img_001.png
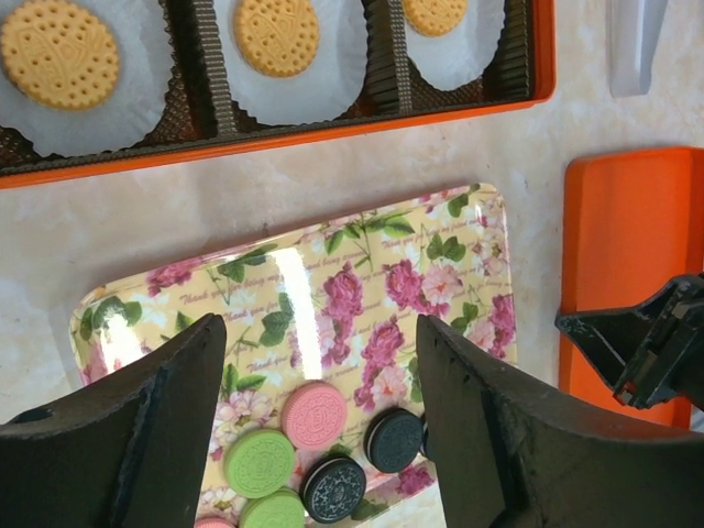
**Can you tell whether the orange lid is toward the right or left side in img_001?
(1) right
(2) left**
(1)

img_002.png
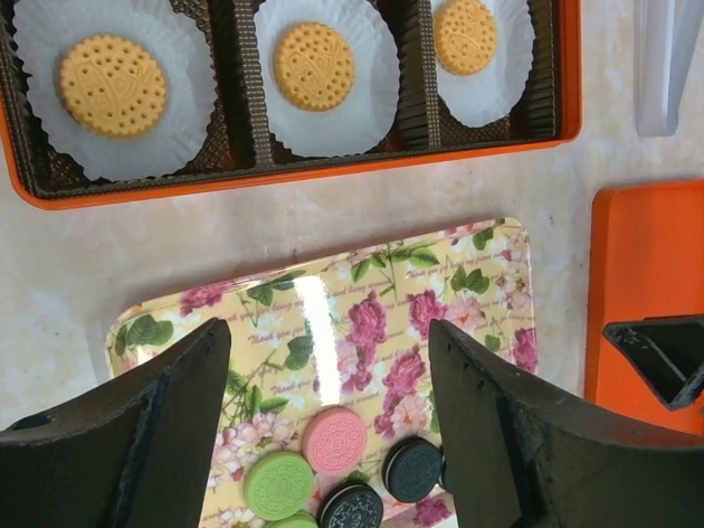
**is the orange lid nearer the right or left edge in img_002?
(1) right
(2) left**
(1)

